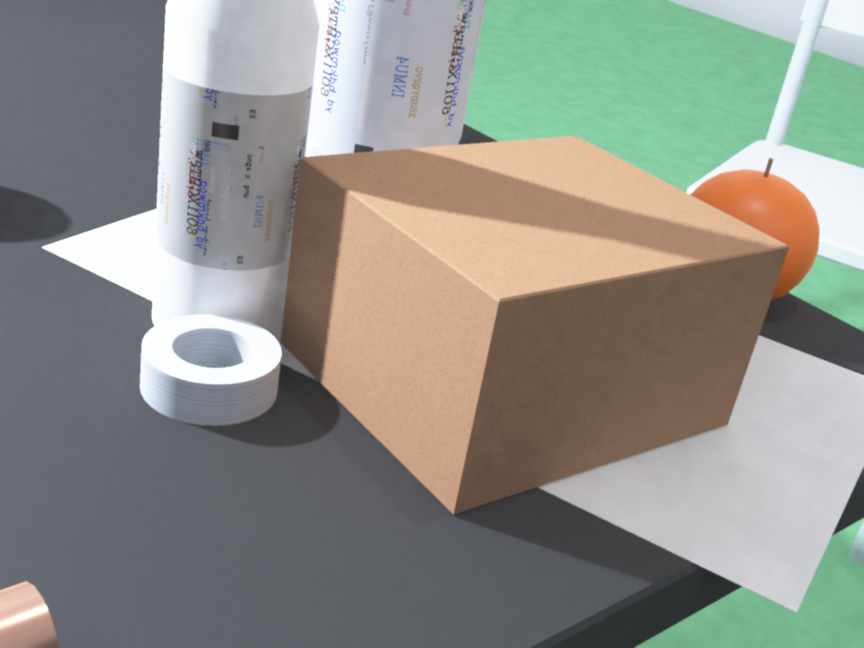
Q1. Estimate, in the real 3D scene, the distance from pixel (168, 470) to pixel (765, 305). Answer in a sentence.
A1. The actual distance between pixel (168, 470) and pixel (765, 305) is close to 250 mm.

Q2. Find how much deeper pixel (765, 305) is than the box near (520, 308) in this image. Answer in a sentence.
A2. The extra depth of pixel (765, 305) over the box near (520, 308) is 92 mm.

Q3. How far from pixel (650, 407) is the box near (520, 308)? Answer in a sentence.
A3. Measured point to point, the box near (520, 308) and pixel (650, 407) are 105 mm apart.

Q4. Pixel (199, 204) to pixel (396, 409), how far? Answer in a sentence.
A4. Pixel (199, 204) and pixel (396, 409) are 116 mm apart.

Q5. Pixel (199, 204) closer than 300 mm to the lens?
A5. Nope.

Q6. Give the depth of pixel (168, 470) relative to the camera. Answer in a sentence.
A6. The depth of pixel (168, 470) is 386 mm.

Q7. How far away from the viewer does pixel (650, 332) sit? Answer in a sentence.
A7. Pixel (650, 332) is at a depth of 407 mm.

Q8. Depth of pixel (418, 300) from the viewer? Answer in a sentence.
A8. From the viewpoint of this photo, pixel (418, 300) is 385 mm away.

